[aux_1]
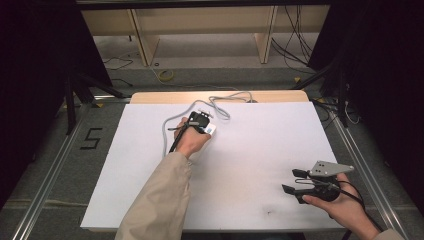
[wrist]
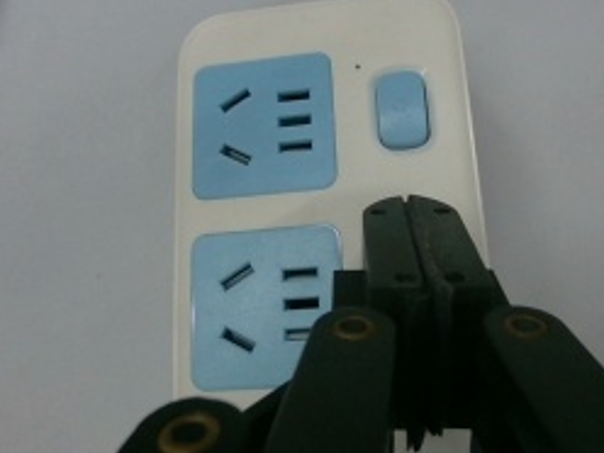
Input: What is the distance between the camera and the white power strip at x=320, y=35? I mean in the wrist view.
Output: 12.7 centimeters
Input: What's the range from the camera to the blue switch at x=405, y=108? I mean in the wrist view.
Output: 11.7 centimeters
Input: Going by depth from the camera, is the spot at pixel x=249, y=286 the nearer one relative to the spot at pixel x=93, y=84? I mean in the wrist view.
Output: yes
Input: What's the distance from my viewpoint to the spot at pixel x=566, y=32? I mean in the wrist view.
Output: 14.3 centimeters
